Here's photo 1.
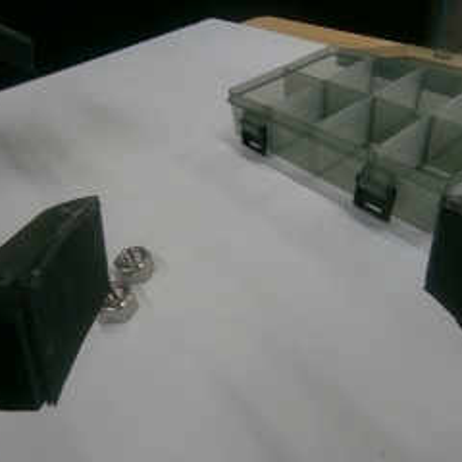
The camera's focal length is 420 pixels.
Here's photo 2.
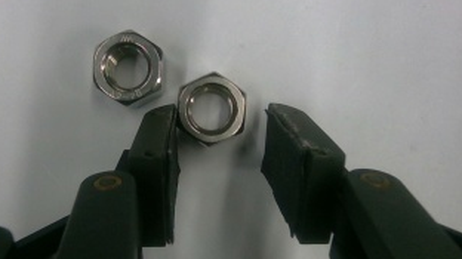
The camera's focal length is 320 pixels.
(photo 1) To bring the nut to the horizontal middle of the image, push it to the right.
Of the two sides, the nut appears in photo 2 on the left.
